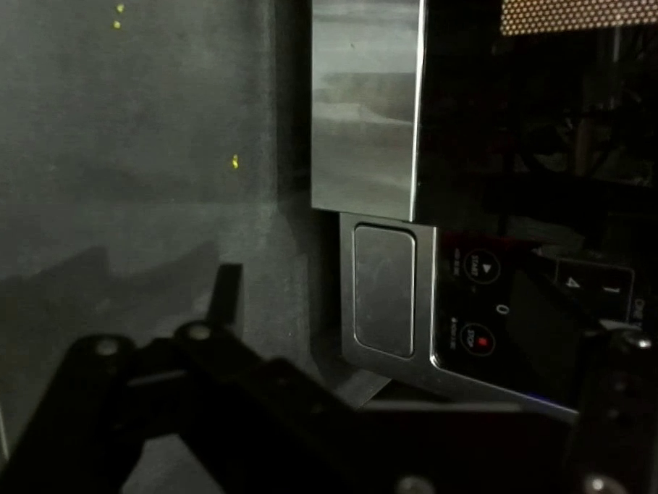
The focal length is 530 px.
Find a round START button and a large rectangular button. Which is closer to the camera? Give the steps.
Round START button: pixel (482, 269), depth ≈ 23.7 cm
Large rectangular button: pixel (385, 292), depth ≈ 26.7 cm
Depths: 23.7 < 26.7
Closer: round START button
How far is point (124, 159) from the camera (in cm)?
20.3
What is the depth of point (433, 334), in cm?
25.8
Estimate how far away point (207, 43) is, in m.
0.225
